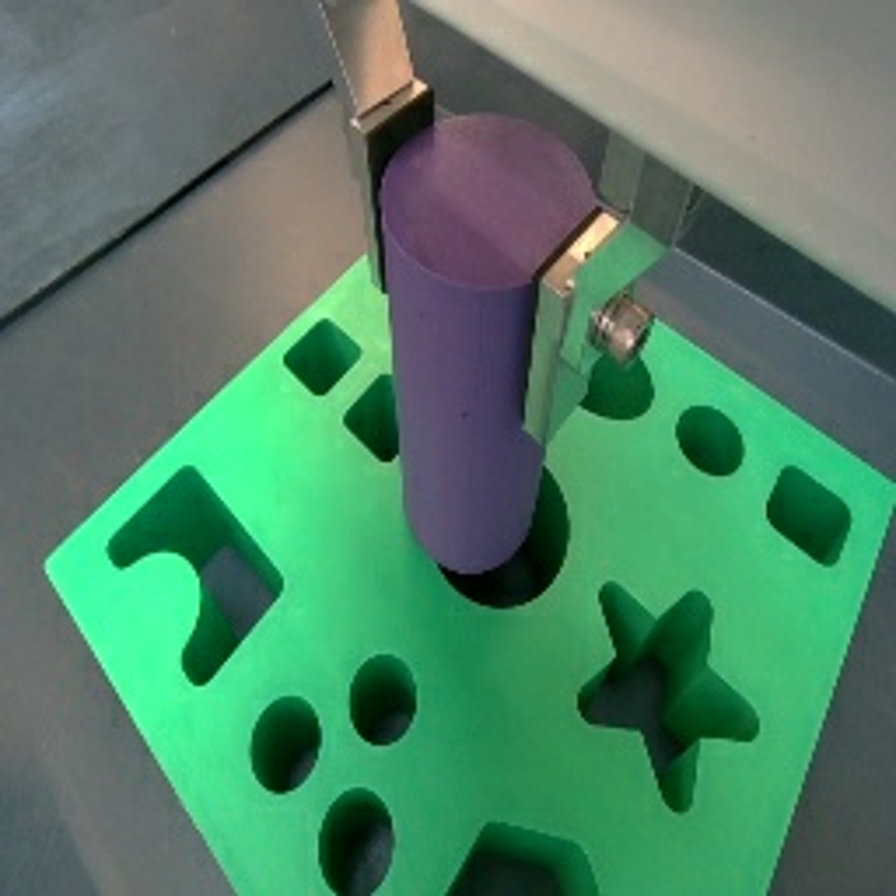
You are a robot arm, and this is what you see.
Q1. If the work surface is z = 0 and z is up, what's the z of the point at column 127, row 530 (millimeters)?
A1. 44mm.

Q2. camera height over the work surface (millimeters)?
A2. 224mm.

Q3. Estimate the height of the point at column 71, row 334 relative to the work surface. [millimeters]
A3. 0mm.

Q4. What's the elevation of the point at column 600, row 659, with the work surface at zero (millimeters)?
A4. 49mm.

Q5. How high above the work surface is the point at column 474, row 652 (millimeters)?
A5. 49mm.

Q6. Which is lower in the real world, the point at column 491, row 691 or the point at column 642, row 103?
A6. The point at column 491, row 691.

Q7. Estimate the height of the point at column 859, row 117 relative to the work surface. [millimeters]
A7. 191mm.

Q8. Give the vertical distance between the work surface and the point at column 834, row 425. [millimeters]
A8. 0mm.

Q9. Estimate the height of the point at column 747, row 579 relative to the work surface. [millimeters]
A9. 49mm.

